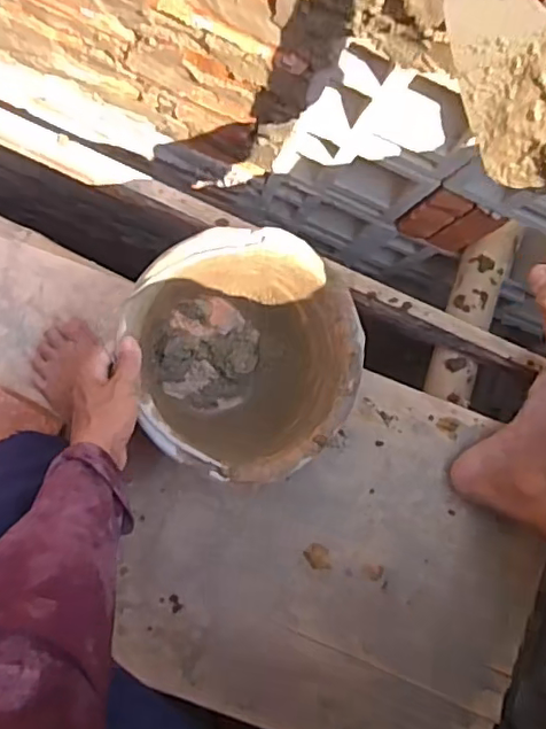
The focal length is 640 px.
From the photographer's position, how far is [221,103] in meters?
0.80

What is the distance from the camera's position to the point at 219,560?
817mm

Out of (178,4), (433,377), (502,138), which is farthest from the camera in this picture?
(433,377)

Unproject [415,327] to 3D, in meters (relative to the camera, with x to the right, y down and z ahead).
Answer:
(0.198, -0.051, 0.906)

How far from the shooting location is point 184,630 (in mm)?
805

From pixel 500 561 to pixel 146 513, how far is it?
456mm

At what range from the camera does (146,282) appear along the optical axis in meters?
0.62

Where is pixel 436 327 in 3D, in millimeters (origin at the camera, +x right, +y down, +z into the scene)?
(224, -51, 895)

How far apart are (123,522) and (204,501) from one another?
268 mm

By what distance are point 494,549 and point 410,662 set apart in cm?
17.9

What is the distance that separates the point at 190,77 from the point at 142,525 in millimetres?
552

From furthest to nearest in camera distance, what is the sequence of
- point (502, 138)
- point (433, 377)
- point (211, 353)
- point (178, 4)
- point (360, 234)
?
point (360, 234) → point (433, 377) → point (211, 353) → point (178, 4) → point (502, 138)

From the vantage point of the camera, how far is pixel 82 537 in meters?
0.46

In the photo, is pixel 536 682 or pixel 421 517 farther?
pixel 536 682

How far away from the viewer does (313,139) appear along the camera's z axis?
0.85m

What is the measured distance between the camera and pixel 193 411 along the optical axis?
796 millimetres

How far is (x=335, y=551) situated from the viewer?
32.94 inches

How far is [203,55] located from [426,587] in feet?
2.29

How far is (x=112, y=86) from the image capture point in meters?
0.89

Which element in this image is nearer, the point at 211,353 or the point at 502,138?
the point at 502,138

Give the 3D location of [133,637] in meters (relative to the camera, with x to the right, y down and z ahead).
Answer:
(-0.174, 0.339, 0.792)

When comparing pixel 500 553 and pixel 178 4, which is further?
pixel 500 553

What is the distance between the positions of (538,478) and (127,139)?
83.8 cm
